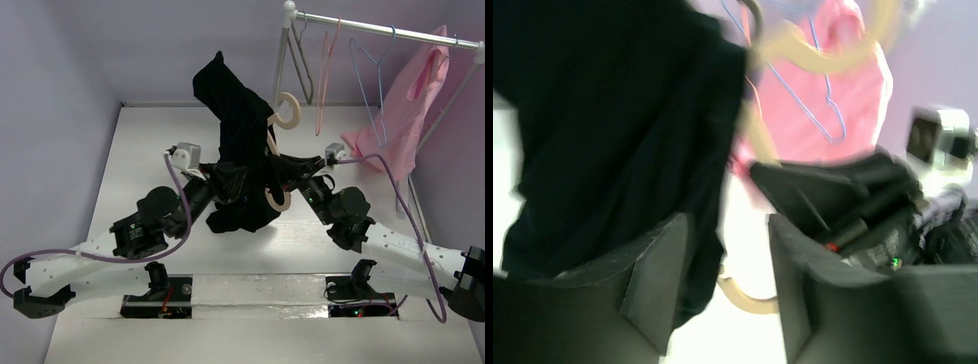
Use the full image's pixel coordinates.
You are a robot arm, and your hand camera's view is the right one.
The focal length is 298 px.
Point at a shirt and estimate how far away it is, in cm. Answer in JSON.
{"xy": [606, 113], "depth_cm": 18.8}
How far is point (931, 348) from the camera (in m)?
0.031
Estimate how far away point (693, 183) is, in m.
0.203
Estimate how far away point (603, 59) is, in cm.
18.1
